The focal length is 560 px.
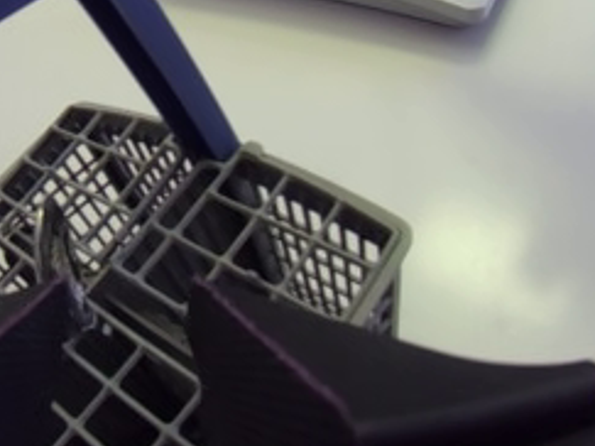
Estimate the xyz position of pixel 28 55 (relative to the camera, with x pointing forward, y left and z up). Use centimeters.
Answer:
(47.0, 25.5, 16.2)

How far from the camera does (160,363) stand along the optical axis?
5.54 inches

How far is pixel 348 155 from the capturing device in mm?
323

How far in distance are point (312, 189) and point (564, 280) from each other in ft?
0.54

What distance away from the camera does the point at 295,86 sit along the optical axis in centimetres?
36.6

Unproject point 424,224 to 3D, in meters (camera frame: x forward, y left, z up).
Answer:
(0.288, -0.068, -0.002)

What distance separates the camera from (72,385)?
0.446 ft

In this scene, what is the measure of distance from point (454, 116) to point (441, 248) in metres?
0.09

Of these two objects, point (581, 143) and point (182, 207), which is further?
point (581, 143)

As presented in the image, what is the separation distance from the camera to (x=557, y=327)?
242 mm

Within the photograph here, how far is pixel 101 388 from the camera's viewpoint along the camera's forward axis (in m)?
0.13

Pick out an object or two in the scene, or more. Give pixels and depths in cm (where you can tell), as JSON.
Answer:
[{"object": "basket", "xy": [299, 236], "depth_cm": 15.6}, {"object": "thin metal handle", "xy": [59, 258]}]

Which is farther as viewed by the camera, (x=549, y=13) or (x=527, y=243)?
(x=549, y=13)

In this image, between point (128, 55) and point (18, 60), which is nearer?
point (128, 55)

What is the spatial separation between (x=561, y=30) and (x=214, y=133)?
0.30 metres

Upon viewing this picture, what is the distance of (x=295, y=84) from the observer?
367 millimetres

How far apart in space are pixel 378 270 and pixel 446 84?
232 mm

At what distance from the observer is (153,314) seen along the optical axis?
15.0 centimetres
